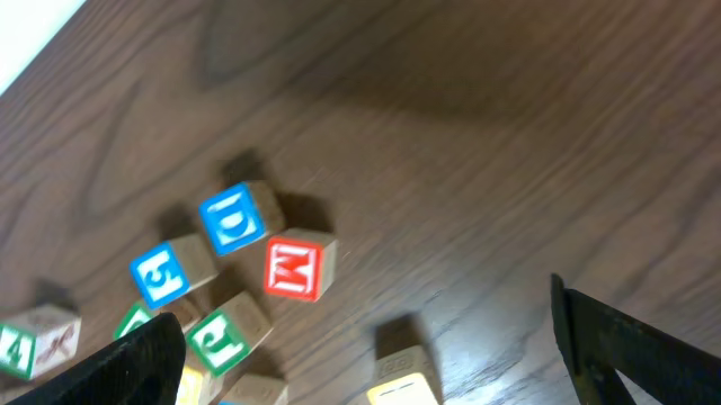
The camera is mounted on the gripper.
> If you walked around to the far side and faced the camera, would the blue-faced cube near column 241, row 214 be on your left or right relative to the wooden cube near column 38, row 333?
[A] left
[B] right
[A] left
> With x increasing to the right across the image, is the x-coordinate of the wooden cube near column 38, row 333 greater than that of the blue block near column 156, row 269?
[A] no
[B] yes
[A] no
> The blue block near column 156, row 269 would fall on which page of a book spread, left or right, if the image is printed mirrored?
[A] left
[B] right
[B] right
> Measuring the blue-faced cube near column 241, row 214's sideways offset from the gripper along the camera's right-to-left axis, is it negative or positive?
[A] negative
[B] positive
[B] positive
> Compared with the wooden cube near column 38, row 333, does the blue-faced cube near column 241, row 214 have more room between it and the photo's top edge?
[A] yes
[B] no
[B] no
> Using the usual image convention with the origin at the top-left corner, which has a greater row index: the blue block near column 156, row 269 or the wooden cube near column 38, row 333?
[A] the blue block
[B] the wooden cube
[B] the wooden cube
